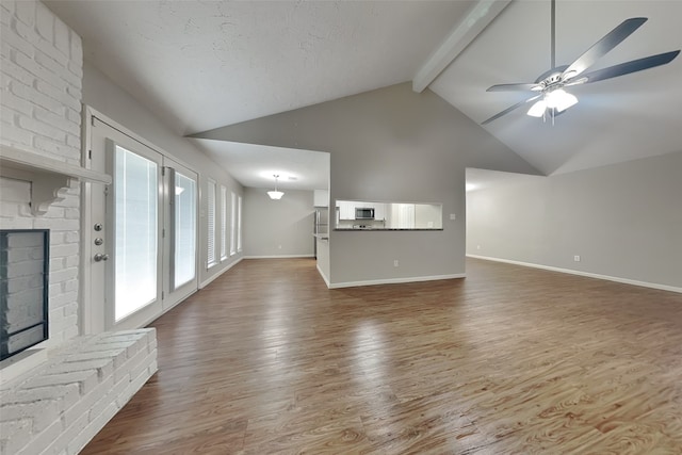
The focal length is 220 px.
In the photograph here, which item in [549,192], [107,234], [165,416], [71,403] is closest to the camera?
[71,403]

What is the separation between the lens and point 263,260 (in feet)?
23.2

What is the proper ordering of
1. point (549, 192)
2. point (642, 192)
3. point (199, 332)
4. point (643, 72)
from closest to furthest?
point (199, 332)
point (643, 72)
point (642, 192)
point (549, 192)

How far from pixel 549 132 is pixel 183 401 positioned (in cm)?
669

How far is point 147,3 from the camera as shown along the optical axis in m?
1.46

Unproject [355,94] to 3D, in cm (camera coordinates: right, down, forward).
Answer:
(26, -238, 397)

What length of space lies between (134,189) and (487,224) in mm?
8573

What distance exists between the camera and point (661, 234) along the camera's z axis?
4031mm

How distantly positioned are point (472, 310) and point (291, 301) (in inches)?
99.1

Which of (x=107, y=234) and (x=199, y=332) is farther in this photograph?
(x=199, y=332)

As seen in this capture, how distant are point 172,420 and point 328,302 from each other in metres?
2.15

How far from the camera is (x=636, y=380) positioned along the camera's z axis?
1.61m

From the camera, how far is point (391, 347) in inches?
80.2

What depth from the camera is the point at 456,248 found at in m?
4.69

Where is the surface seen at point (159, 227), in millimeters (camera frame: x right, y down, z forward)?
(-2210, 0, 2695)

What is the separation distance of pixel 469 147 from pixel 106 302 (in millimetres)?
6110

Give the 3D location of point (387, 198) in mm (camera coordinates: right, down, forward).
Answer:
(887, -551, 4242)

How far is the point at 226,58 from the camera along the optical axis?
211 cm

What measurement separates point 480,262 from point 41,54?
27.4 feet

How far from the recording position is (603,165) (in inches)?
187

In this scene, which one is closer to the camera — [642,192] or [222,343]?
[222,343]

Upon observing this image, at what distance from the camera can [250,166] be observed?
4855 millimetres
